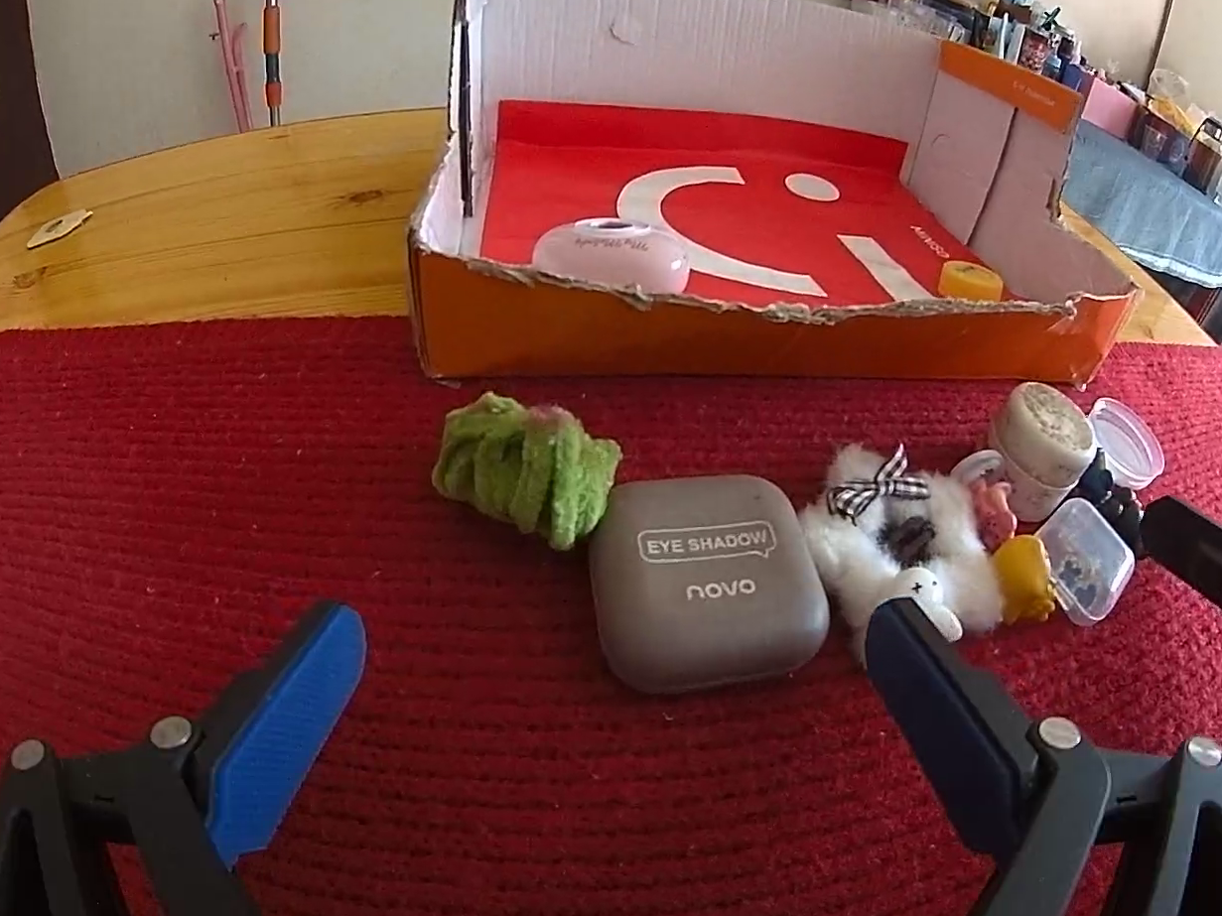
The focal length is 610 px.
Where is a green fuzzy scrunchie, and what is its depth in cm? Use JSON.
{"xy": [532, 468], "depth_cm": 12.0}
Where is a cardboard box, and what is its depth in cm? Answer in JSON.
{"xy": [985, 128], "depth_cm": 26.4}
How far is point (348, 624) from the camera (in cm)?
9.9
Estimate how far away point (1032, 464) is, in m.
0.147
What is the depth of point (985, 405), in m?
0.196
